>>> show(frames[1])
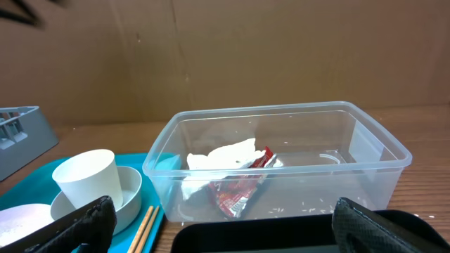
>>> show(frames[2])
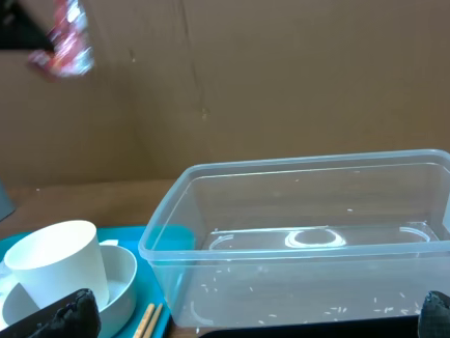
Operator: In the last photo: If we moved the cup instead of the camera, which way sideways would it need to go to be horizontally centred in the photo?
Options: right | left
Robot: right
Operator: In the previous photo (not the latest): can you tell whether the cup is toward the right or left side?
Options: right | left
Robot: left
